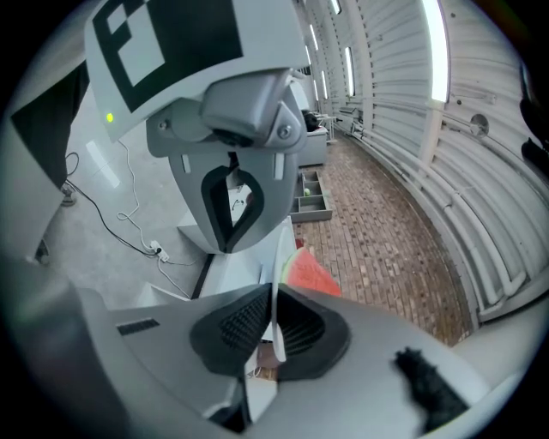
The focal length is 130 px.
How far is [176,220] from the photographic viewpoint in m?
0.899

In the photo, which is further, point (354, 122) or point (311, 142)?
point (354, 122)

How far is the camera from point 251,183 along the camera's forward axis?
3.75 inches

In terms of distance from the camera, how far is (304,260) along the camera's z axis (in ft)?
0.444

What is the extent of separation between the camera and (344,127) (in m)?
3.279

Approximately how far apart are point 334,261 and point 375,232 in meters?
0.493

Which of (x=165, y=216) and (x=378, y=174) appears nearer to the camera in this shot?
(x=165, y=216)

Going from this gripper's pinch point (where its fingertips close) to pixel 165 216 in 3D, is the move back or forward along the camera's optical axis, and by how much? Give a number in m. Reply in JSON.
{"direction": "forward", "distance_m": 0.708}

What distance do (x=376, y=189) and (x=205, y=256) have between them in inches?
84.28

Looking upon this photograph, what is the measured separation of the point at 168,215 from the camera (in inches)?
32.95

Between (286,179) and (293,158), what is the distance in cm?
1.6

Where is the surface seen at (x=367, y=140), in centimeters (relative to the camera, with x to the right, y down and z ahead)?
(193.1, -164.8, 211.4)

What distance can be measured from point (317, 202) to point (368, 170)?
1.245m

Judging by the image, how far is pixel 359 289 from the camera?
74.4cm

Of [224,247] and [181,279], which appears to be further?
[181,279]

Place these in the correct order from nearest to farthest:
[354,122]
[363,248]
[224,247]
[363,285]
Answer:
[224,247] → [363,285] → [363,248] → [354,122]

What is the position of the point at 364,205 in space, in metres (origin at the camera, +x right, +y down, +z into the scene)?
(1.002, -0.154, 1.269)

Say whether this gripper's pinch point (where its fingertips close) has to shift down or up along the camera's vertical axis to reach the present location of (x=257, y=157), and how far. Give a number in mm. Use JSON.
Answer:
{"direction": "up", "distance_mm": 94}

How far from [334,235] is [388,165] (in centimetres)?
175.1

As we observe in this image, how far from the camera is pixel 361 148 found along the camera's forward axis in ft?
8.133

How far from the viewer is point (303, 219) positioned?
1.297 meters

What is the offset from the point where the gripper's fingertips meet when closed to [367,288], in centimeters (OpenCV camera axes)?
(65.4, 43.2, 62.2)

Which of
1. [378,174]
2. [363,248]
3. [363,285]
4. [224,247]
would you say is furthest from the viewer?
[378,174]

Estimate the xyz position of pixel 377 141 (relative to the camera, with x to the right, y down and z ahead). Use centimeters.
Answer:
(191.8, -145.4, 184.7)

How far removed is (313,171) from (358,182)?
65.1cm

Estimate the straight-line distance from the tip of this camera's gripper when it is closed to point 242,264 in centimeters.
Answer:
52.7

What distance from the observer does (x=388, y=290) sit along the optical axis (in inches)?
26.18
